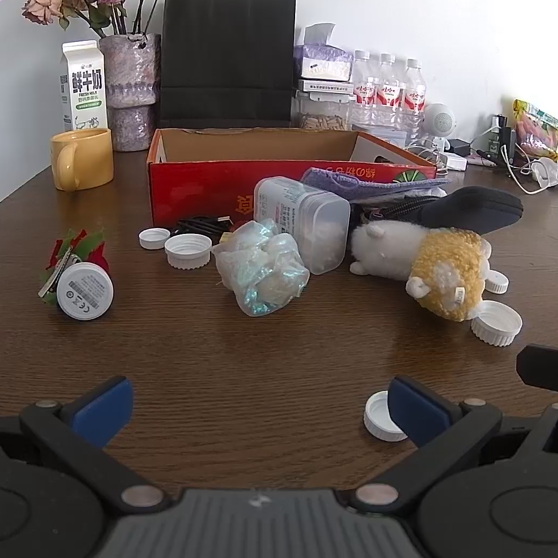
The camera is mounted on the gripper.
### Checking: how far is the black paper bag at (226,44) from my camera right now? Give it in centimeters. Roughly is fine. Return JSON.
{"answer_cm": 66}

### If I drew a straight line from the red cardboard box at (202,173) to the small lid at (377,422), how long would it be? Give it in centimeters. Roughly is fine. Return JSON.
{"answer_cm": 28}

### How wide do my fingers need to spread to hold the plastic bag at (258,264)? Give it in centimeters. Roughly is fine. Return JSON.
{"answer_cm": 6}

### Kindly provide the distance between the milk carton at (82,66) and the plastic bag at (258,264). Give it in centimeters. Roughly is fine. Return JSON.
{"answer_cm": 59}

